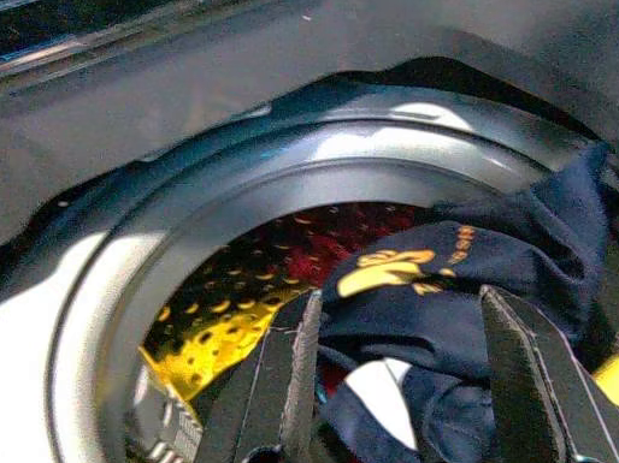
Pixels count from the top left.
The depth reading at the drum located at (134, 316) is 382 mm.
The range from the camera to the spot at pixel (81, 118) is 281 mm.
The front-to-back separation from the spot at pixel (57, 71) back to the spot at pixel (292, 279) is 326 mm.
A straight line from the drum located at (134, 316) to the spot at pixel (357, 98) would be 252 mm long.
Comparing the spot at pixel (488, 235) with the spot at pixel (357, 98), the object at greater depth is the spot at pixel (357, 98).
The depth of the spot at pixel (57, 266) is 322 mm.
